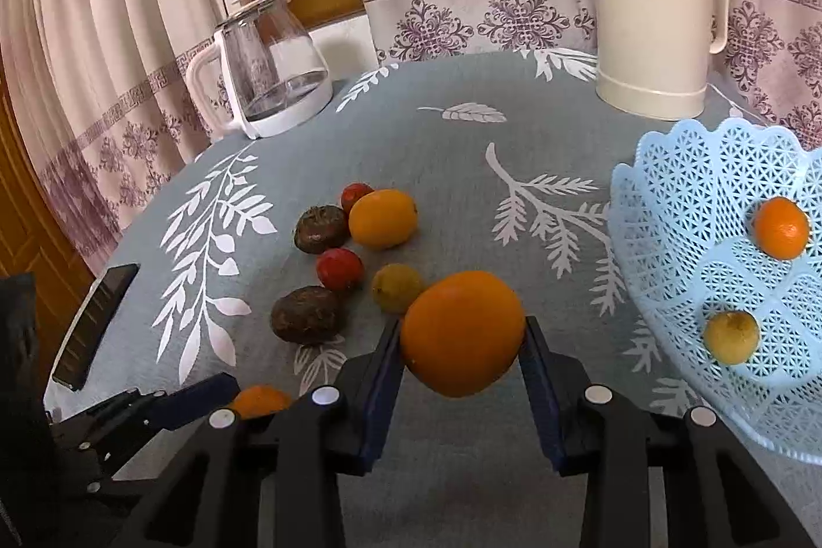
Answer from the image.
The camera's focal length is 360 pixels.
1. If the camera faces along -z, as in OpenGL, which would have the larger z coordinate, the orange fruit at (463, 328) or the yellow fruit at (382, 220)? Format: JSON
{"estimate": "the orange fruit"}
2. If a radar at the camera scanned the scene, which of the yellow fruit at (382, 220) or the orange fruit at (463, 328) would give the shorter echo delay? Format: JSON
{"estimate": "the orange fruit"}
3. If a level laser beam moves upward across the image from its bottom, which of the yellow fruit at (382, 220) or the orange fruit at (463, 328) does it cross first? Format: JSON
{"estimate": "the orange fruit"}
4. In standard image coordinates, where y grows downward, which of the orange fruit at (463, 328) or the yellow fruit at (382, 220) has the larger y value? Format: JSON
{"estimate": "the orange fruit"}
